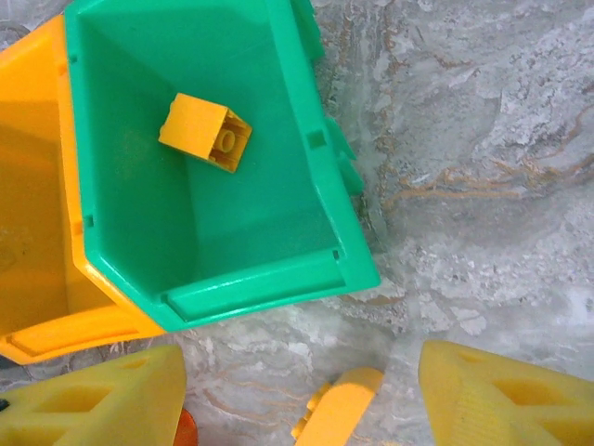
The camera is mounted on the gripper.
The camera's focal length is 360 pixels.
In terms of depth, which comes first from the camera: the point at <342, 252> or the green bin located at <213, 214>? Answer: the point at <342, 252>
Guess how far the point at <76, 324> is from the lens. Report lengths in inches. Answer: about 8.3 inches
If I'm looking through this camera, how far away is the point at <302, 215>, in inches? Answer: about 8.4 inches
